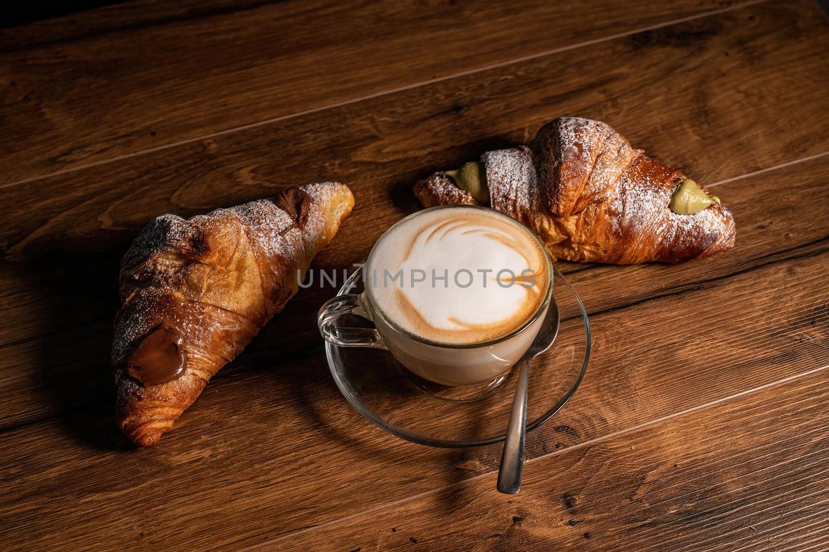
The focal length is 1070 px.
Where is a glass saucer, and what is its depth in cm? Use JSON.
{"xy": [462, 405], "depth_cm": 56.5}
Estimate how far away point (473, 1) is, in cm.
76.9
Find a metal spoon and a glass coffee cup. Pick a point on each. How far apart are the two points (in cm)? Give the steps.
Metal spoon: pixel (520, 405), depth ≈ 54.6 cm
Glass coffee cup: pixel (429, 305), depth ≈ 51.5 cm
Difference across the image ≈ 7.0 cm
Depth difference = 54.6 - 51.5 = 3.1 cm
Distance = sqrt(difference across the image^2 + depth difference^2) = sqrt(7.0^2 + 3.1^2) = 7.7 cm
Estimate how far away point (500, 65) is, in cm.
72.8
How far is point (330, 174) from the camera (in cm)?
67.5
